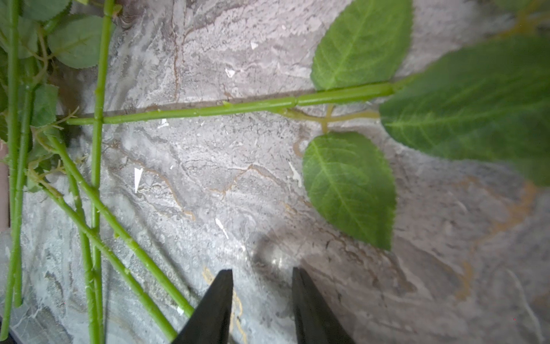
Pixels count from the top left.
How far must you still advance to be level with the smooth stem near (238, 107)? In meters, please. around 0.040 m
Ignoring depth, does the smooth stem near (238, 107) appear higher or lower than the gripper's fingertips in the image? higher
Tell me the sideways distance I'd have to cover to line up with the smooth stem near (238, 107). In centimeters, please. 1.4 cm to the left
